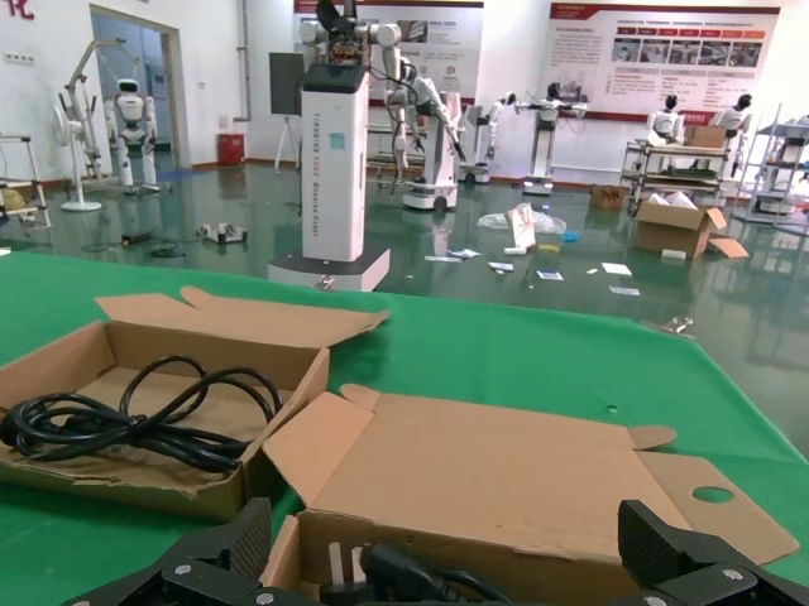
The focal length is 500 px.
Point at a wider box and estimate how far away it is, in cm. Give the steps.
Pixel: (673, 227)
Edges: (690, 256), (694, 210)
Size in pixels = √((694 - 690)² + (256 - 210)²) = 46 px
Real size ≈ 39.9 cm
Distance from the camera = focal length × real size / size in pixels = 500 × 39.9 / 46 = 433.7 cm
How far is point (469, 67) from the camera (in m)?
6.469
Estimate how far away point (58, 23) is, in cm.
485.9
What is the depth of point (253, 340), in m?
0.502
